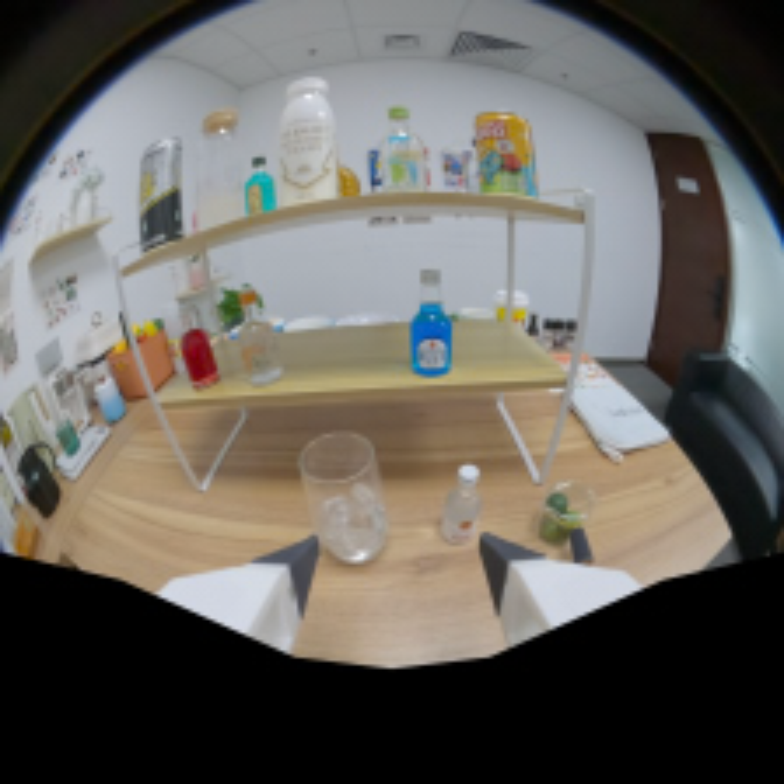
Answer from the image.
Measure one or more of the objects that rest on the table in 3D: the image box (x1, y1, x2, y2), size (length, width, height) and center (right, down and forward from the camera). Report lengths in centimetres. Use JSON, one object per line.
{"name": "clear drinking glass", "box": [298, 430, 388, 564], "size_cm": [6.5, 6.5, 13.6], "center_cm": [-4.0, 11.1, 26.9]}

